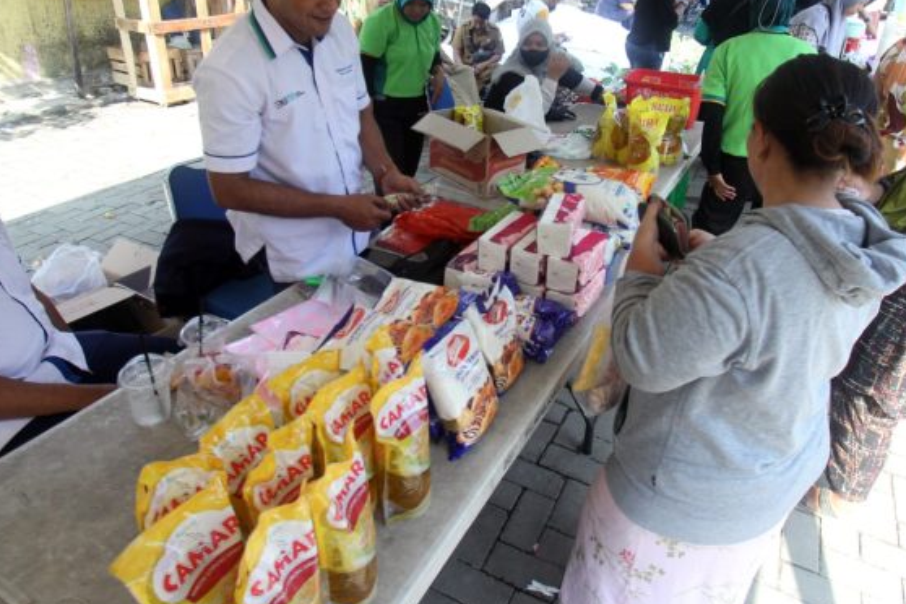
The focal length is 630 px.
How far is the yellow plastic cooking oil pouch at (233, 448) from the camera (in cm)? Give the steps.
Endpoints: (200, 451), (258, 393)
Actual size ≈ 13.9 cm
Size in pixels = √((258 - 200)² + (451 - 393)²) = 82 px
Depth = focal length · actual size / size in pixels = 630 · 13.9 / 82 = 106.8 cm
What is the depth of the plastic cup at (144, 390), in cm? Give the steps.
Endpoints: (144, 354), (144, 427)
Actual size ≈ 16.7 cm
Size in pixels = 427 - 354 = 73 px
Depth = focal length · actual size / size in pixels = 630 · 16.7 / 73 = 144.1 cm
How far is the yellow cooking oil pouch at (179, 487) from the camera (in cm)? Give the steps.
Endpoints: (135, 519), (219, 461)
Actual size ≈ 15.4 cm
Size in pixels = √((219 - 135)² + (519 - 461)²) = 102 px
Depth = focal length · actual size / size in pixels = 630 · 15.4 / 102 = 95.1 cm
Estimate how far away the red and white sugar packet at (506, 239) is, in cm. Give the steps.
Endpoints: (524, 212), (481, 270)
Actual size ≈ 20.0 cm
Size in pixels = √((524 - 481)² + (270 - 212)²) = 72 px
Depth = focal length · actual size / size in pixels = 630 · 20.0 / 72 = 175.0 cm
